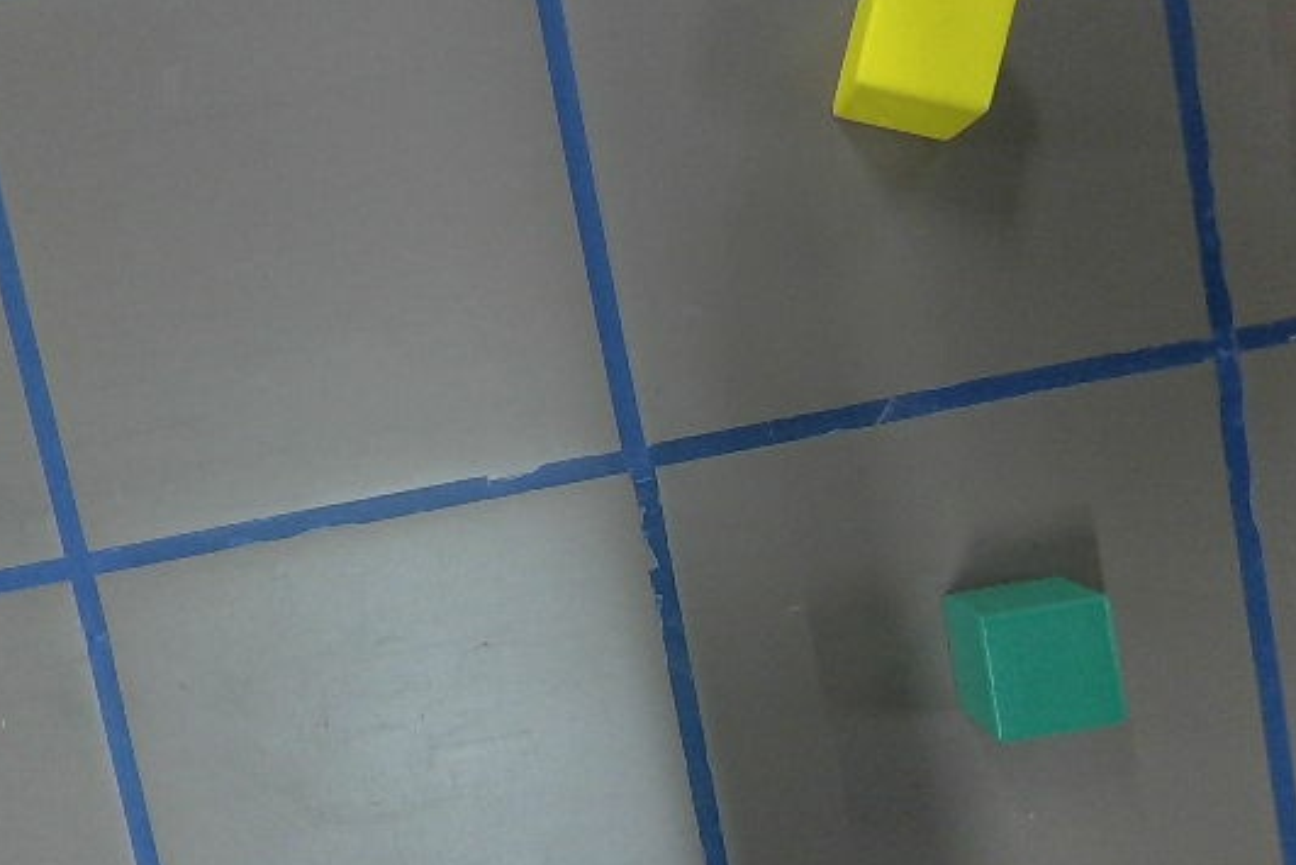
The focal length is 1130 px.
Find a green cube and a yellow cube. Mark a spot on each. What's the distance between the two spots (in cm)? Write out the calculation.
Green cube: at (1036, 659), depth: about 42.2 cm
Yellow cube: at (934, 13), depth: about 39.8 cm
Gap across the image: about 23.5 cm
Depth gap = 42.2 - 39.8 = 2.4 cm
Total distance = sqrt(gap across the image^2 + depth gap^2) = sqrt(23.5^2 + 2.4^2) = 23.6 cm
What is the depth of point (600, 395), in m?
0.464
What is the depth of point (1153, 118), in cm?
45.0
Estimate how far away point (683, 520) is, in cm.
46.9
